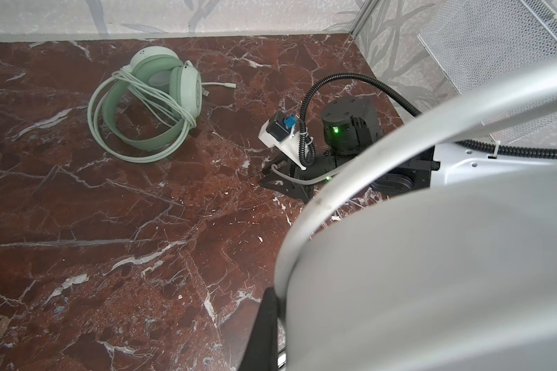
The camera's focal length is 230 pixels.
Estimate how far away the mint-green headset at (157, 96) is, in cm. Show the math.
Physical span ≈ 22.8 cm
Opposite edges: (106, 150), (190, 62)
Apparent span = √((190 − 106)² + (150 − 62)²) = 122 px
Distance = focal length × physical span / apparent span = 230 × 22.8 / 122 = 43.0 cm
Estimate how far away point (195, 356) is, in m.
0.373
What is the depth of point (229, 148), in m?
0.533
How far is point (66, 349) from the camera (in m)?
0.329
